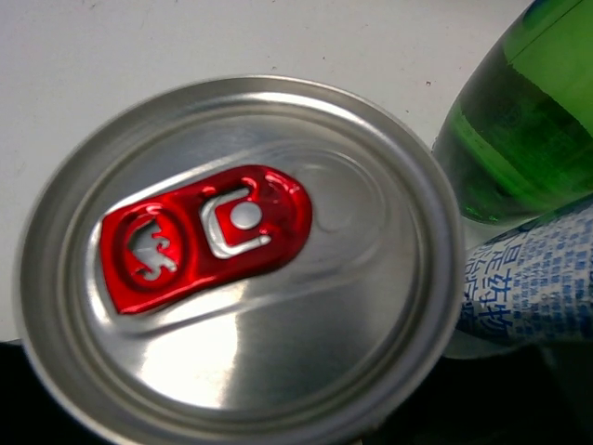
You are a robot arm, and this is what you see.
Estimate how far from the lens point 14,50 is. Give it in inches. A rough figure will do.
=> 8
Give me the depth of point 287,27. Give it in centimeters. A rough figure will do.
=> 22
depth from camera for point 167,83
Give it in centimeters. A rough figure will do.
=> 21
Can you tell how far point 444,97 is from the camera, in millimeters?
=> 207
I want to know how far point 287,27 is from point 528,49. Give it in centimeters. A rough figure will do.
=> 15
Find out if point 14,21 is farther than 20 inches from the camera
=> no
